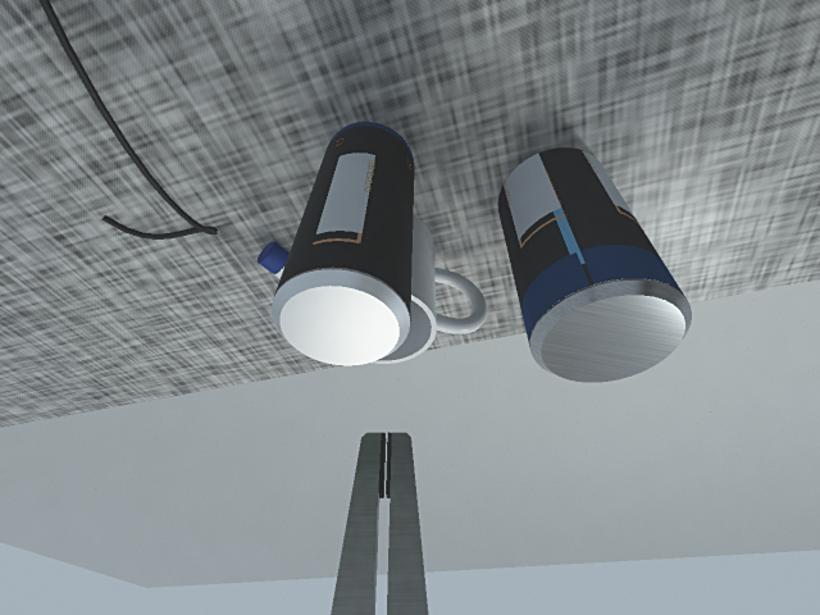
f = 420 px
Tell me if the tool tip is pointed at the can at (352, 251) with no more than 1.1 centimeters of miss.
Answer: no
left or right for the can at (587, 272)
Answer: It's right for the can at (587, 272).
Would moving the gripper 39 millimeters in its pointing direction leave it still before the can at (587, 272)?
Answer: yes
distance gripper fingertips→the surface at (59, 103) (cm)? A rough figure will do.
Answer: That's about 26 centimeters.
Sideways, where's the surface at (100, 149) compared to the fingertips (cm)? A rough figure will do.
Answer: 18 centimeters left, more or less.
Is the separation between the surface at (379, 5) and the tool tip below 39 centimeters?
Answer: yes
